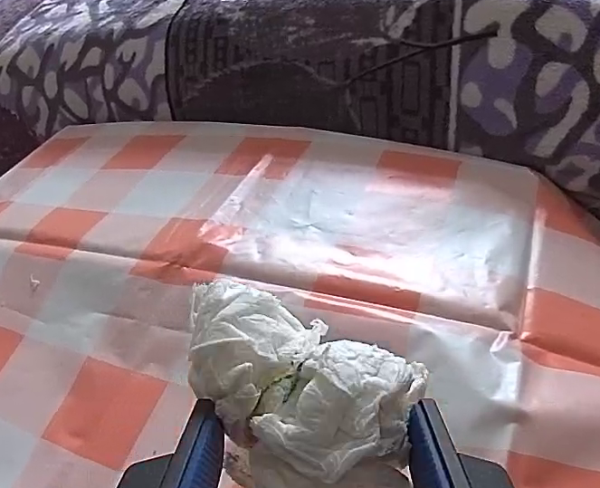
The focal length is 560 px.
Distance of the purple patterned cover at column 409, row 4 from the lens (centimetres)?
Answer:
40.5 cm
What's nearer the camera in this picture, the crumpled white tissue wad at column 310, row 393 or the spot at pixel column 306, row 86?
Answer:
the crumpled white tissue wad at column 310, row 393
I'd like to know how much farther the spot at pixel column 489, row 9 is than the spot at pixel column 450, row 477 from where the camera is. (Unit: centimetres)
Answer:
30.0 cm
